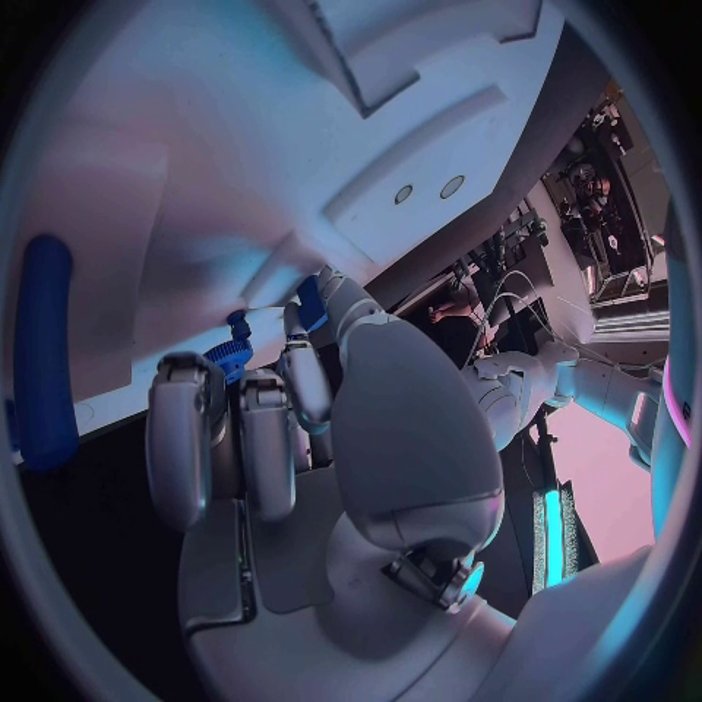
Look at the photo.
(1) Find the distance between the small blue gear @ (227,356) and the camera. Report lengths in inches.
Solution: ~6.0 in
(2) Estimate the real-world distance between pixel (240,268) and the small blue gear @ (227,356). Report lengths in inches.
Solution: ~3.3 in
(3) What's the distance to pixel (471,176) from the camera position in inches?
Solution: ~4.4 in
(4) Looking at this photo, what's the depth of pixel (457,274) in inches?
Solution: ~50.2 in
